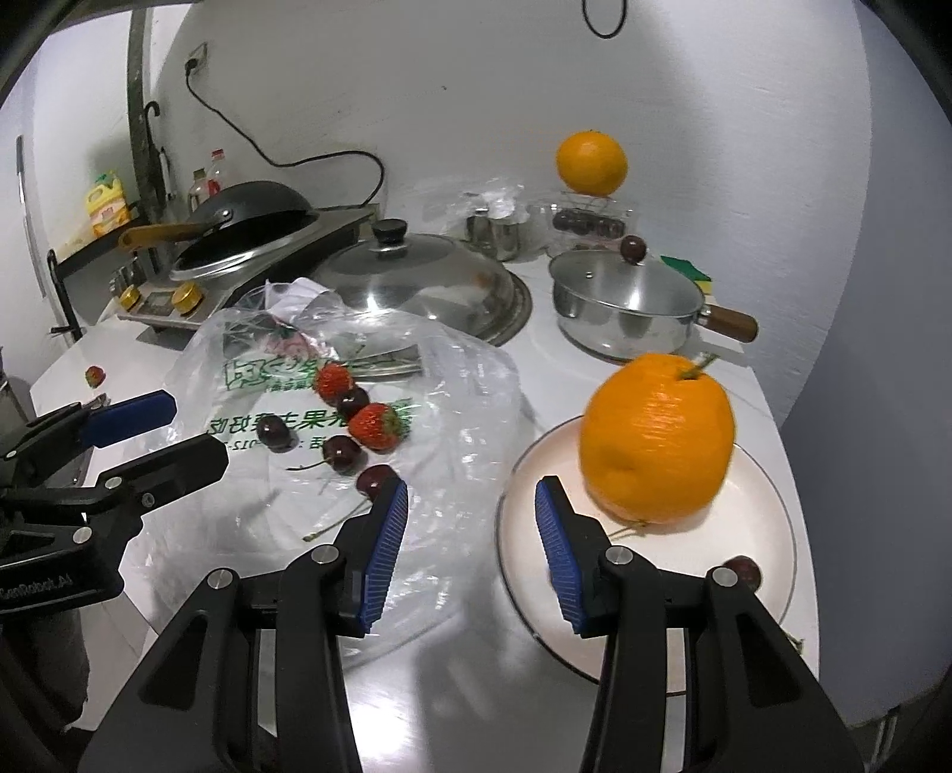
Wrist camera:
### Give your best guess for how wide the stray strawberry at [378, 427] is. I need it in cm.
3.5 cm

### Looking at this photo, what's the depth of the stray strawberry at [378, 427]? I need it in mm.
243 mm

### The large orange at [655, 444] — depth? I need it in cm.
15.2 cm

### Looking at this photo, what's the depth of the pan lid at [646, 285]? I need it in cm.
34.9 cm

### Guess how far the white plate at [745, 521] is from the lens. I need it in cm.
17.7 cm

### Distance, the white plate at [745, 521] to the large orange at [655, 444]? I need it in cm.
11.4 cm

